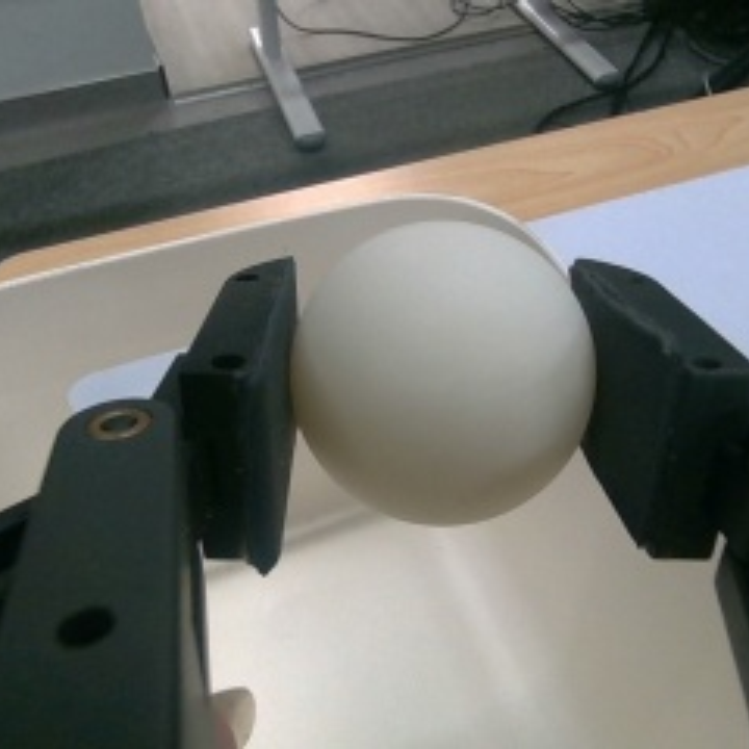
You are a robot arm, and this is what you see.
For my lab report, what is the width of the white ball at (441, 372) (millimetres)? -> Around 45 millimetres.
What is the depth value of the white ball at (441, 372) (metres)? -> Around 0.096 metres.
